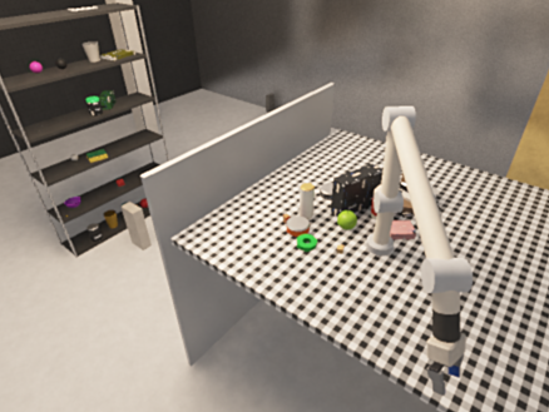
[request] Along the viewing direction, how far away is the spot at pixel (385, 234)? Give it in feet. Roughly is fine. Tell me briefly.
[reply] Looks like 4 feet.
[request] Has the box at (355, 189) got more than 10 feet of space between it and the camera? (Y/N)
[reply] N.
[request] Is the spot at pixel (390, 153) nearer to the camera than the spot at pixel (405, 188), or the other way round? Tell me briefly.
[reply] It looks like the spot at pixel (390, 153) is nearer.
[request] Say the depth of the can at (297, 226). Give it in feet. Roughly is fine. Tell me briefly.
[reply] That's 4 feet.
